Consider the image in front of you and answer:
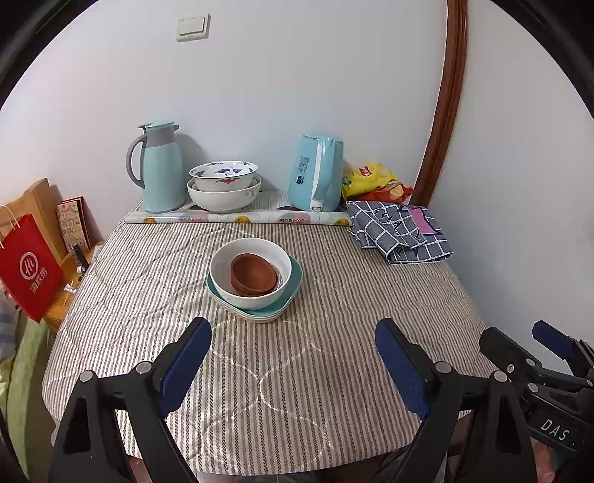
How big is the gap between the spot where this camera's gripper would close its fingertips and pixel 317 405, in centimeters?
20.4

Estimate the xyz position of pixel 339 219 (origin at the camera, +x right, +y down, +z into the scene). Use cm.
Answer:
(11.7, -9.8, 55.9)

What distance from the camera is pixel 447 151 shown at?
59.3 centimetres

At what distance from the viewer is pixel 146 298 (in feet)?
1.124

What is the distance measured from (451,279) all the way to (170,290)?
633mm

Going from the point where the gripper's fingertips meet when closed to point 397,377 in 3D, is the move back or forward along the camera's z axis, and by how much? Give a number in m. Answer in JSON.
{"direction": "back", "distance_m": 0.047}

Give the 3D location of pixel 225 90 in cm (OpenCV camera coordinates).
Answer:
(-18.4, -45.9, 47.9)

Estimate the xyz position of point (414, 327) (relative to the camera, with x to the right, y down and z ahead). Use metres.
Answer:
(0.220, 0.126, 0.361)

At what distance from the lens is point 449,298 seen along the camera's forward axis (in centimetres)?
42.8

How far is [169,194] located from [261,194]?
271 millimetres

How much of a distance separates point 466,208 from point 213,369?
772 mm

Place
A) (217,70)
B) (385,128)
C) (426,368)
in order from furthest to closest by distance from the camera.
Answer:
(385,128), (217,70), (426,368)

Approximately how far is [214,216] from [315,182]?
0.255 m

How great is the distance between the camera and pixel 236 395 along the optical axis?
0.828ft

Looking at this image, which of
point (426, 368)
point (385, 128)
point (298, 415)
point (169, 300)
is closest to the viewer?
point (426, 368)

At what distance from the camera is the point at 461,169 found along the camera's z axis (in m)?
0.546

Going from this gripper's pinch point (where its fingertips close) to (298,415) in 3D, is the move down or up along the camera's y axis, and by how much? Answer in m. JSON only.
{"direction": "down", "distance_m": 0.166}

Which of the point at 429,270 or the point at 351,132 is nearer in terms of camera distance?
the point at 429,270

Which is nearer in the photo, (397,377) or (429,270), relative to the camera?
(397,377)

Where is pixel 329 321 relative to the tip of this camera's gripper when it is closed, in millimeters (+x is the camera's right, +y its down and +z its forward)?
(59, 68, 229)

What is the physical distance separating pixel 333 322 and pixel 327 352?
0.058 m

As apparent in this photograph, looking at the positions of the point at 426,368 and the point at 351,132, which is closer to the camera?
the point at 426,368

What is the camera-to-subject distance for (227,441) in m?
0.203

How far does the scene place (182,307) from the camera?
34.4cm

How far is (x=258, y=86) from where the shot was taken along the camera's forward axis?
0.488 m

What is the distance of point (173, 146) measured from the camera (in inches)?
18.67

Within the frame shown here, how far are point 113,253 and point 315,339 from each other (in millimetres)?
476
